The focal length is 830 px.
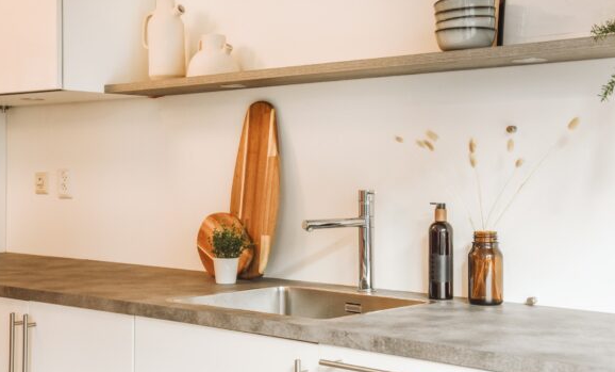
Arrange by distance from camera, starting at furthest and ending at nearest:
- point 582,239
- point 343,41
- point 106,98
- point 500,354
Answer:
point 106,98
point 343,41
point 582,239
point 500,354

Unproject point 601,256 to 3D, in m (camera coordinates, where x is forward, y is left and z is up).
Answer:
(1.94, -0.69, -0.16)

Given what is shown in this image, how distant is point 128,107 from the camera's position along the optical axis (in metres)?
2.99

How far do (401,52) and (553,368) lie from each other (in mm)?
1129

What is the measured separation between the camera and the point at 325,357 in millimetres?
1712

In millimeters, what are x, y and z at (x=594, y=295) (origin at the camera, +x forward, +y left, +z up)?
(1949, -674, -258)

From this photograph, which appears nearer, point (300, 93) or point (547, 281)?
point (547, 281)

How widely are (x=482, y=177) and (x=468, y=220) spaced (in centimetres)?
12

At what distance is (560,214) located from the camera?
2.01 metres

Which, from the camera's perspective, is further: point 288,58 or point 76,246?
point 76,246

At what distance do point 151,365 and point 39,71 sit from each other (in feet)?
3.74

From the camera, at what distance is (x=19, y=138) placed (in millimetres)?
3419

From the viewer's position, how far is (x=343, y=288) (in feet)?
7.77

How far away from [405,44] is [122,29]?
106cm

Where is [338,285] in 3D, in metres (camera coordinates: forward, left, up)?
(2.42, -0.09, -0.29)

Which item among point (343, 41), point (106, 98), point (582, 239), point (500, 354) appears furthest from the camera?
point (106, 98)

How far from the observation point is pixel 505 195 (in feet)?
6.86

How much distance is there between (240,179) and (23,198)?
48.9 inches

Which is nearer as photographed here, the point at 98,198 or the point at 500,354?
the point at 500,354

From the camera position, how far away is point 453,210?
2185 mm

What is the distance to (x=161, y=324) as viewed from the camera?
2.03 m

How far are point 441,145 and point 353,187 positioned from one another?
309mm

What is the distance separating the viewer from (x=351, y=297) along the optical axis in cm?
228
